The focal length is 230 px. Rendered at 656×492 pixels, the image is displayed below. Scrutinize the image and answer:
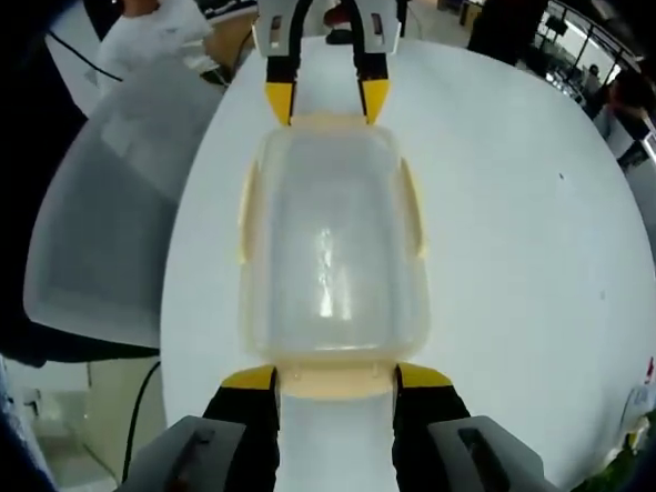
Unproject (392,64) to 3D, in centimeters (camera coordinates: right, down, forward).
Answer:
(12.3, -36.1, 35.0)

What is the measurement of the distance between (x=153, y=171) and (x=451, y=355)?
0.413 m

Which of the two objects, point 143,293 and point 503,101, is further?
point 503,101

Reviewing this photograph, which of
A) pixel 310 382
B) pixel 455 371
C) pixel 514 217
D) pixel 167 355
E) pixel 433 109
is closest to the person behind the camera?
pixel 310 382

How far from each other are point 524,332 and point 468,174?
19.6cm

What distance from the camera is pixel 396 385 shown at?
0.278 ft

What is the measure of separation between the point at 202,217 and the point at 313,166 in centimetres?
14.8

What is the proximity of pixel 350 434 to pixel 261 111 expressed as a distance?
1.374 feet

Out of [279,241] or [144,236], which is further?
[144,236]

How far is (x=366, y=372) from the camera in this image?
10.4cm

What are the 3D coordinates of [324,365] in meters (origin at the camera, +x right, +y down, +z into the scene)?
(-0.002, 0.060, 0.108)

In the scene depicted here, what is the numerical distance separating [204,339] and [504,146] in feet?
1.537

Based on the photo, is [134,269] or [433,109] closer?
[134,269]

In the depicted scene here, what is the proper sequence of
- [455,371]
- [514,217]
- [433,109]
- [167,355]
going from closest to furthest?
1. [455,371]
2. [167,355]
3. [514,217]
4. [433,109]

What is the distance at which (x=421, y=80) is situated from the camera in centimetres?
32.6

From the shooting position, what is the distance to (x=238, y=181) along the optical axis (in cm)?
25.9

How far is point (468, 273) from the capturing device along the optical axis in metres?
0.200

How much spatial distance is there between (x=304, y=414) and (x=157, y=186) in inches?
12.84

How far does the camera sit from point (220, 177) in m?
0.265

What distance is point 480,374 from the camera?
163 mm

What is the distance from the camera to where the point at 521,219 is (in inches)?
8.52

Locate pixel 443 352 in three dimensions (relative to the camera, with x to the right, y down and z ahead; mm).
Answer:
(103, 95, 176)

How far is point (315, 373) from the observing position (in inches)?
4.16
